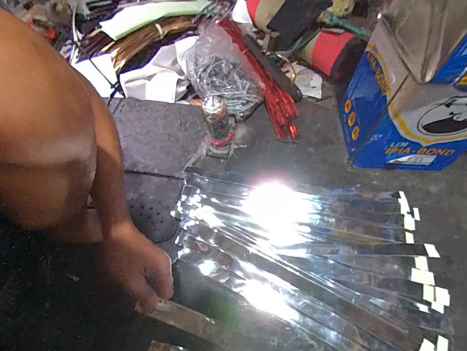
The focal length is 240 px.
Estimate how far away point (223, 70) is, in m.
0.707
